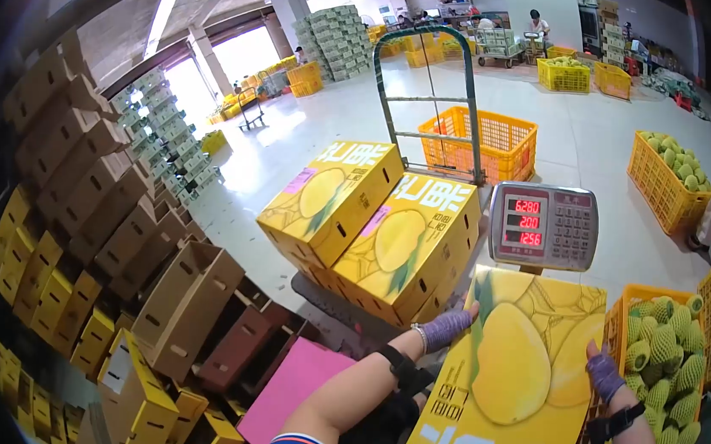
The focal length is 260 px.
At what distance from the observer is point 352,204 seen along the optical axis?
0.720 metres

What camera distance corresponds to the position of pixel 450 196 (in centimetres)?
72.3

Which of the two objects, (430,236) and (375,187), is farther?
(375,187)

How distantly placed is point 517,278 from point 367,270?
14.52 inches

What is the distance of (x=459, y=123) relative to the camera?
4.949 feet

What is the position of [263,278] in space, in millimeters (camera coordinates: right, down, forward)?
(-508, 305, 1356)

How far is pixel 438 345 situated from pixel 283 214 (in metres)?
0.557

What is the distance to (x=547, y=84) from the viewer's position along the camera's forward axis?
1875 millimetres

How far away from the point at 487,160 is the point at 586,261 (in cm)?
88.9

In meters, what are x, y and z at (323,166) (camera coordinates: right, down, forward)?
(-0.109, -0.188, 0.865)

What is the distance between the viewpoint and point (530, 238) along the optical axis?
1.417 ft

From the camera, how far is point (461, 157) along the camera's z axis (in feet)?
4.128

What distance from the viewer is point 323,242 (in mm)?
667

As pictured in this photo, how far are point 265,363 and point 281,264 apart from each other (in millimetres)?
758

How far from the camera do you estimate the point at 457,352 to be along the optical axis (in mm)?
371

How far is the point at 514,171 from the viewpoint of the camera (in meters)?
1.061

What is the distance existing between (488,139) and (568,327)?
1376 mm

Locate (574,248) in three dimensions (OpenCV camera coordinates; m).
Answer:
(0.426, 0.047, 0.377)

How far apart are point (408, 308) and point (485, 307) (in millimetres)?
242
